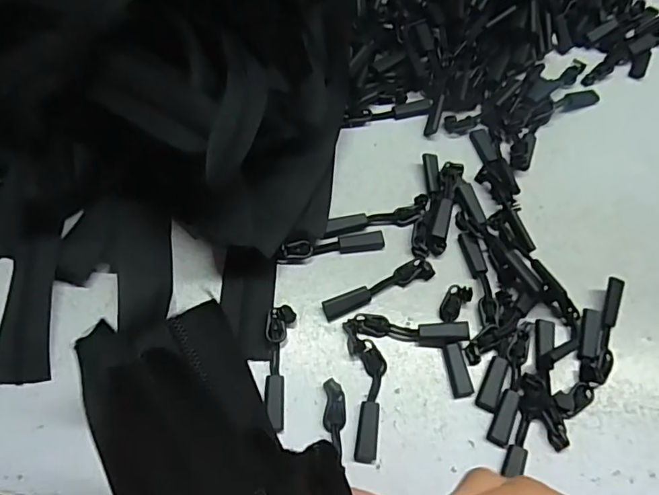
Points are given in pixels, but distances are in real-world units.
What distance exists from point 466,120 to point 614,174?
0.09 metres

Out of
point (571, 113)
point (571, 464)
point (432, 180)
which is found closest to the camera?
point (571, 464)

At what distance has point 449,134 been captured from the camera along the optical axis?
0.31 m

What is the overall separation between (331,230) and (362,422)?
9.8 centimetres

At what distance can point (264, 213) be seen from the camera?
0.830ft

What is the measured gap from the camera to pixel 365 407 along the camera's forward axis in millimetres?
234

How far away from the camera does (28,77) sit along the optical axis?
0.25 m

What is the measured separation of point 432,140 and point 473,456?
0.17 metres

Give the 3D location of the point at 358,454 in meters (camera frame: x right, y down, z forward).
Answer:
(0.013, 0.089, 0.227)

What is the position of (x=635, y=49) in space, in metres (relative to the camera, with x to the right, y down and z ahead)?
(0.195, -0.126, 0.335)

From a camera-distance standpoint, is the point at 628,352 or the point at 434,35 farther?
the point at 434,35

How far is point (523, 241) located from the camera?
0.27 m

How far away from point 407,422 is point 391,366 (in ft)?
0.09

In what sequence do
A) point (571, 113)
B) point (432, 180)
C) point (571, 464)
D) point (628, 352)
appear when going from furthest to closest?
point (571, 113), point (432, 180), point (628, 352), point (571, 464)

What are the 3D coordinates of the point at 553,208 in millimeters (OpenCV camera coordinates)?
(123, -22, 289)

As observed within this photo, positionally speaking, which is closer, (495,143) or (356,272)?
(356,272)

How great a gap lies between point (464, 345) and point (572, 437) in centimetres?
6.0

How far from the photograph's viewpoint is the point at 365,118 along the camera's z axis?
0.31 meters

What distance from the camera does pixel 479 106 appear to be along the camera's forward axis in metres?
0.32

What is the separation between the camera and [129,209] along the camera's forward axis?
0.899 ft

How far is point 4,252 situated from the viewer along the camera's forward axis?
10.43 inches

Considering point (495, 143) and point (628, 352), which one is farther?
point (495, 143)

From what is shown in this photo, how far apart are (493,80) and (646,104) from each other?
102mm
